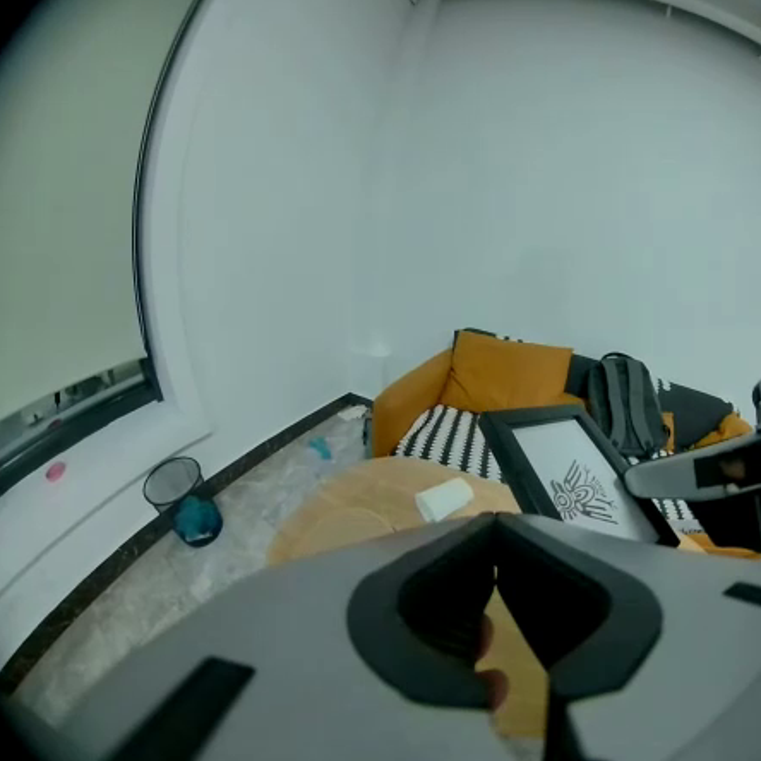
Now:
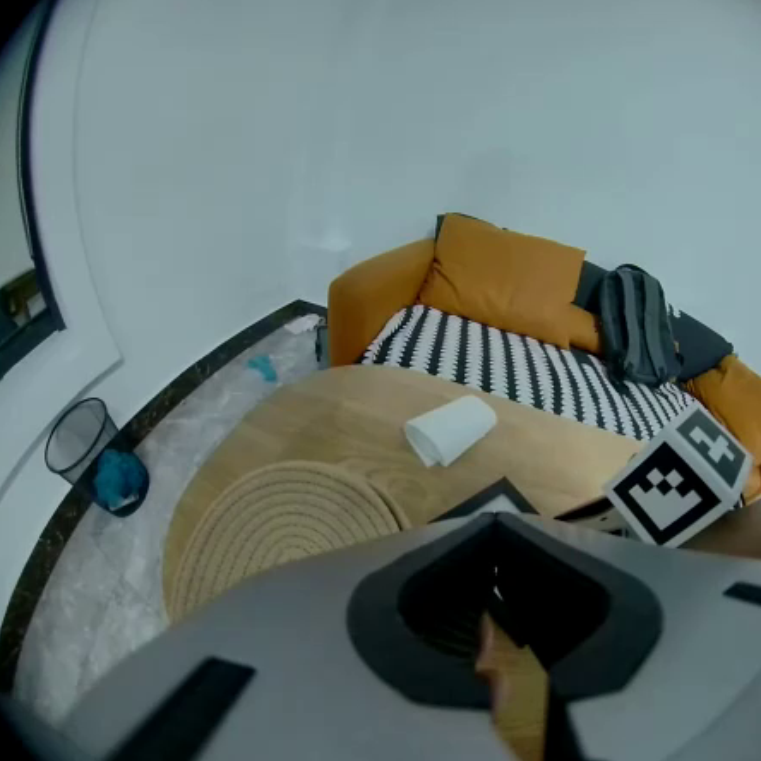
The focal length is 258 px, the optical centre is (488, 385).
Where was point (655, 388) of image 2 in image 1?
[644, 458]
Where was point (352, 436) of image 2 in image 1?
[384, 501]
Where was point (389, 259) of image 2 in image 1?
[415, 376]
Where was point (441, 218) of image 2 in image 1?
[457, 333]
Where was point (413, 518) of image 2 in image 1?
hidden
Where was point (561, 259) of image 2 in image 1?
[551, 359]
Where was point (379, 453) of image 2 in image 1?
[399, 512]
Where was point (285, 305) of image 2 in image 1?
[339, 398]
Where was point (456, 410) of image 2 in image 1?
[449, 488]
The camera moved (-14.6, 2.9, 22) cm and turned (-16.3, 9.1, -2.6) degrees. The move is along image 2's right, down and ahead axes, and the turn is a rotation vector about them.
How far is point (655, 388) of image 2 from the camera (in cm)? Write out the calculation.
Match in image 1: (644, 458)
Lens distortion: too large to triangulate
Estimated depth ≈ 88.7 cm
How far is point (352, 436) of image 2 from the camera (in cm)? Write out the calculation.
Match in image 1: (384, 501)
Lens distortion: too large to triangulate
Estimated depth ≈ 31.1 cm
